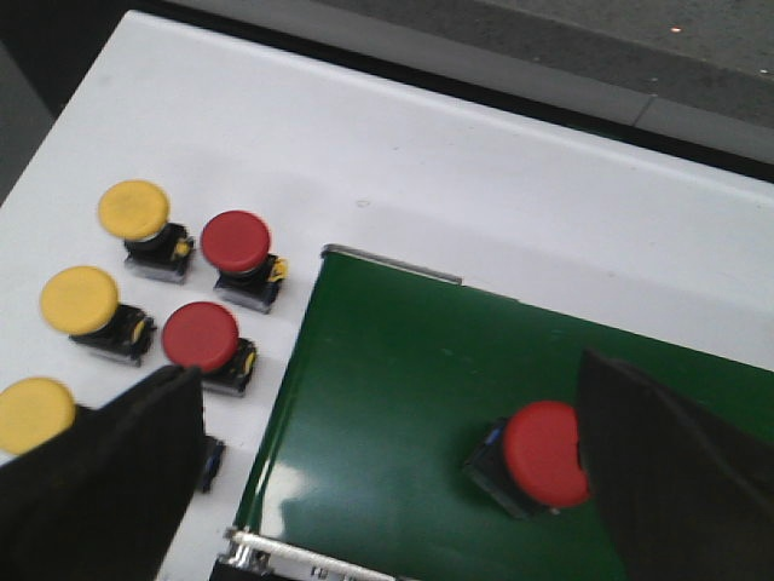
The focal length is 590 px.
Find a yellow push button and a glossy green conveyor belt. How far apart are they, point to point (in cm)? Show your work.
Yellow push button: at (133, 211), depth ≈ 32.4 cm
Glossy green conveyor belt: at (406, 363), depth ≈ 30.8 cm
Offset in the image plane ≈ 16.8 cm
Depth offset = 32.4 − 30.8 = 1.6 cm
Total distance = √(offset in the image plane² + depth offset²) = √(16.8² + 1.6²) = 16.9 cm
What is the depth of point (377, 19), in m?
0.431
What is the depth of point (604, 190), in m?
0.444
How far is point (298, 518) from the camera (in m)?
0.273
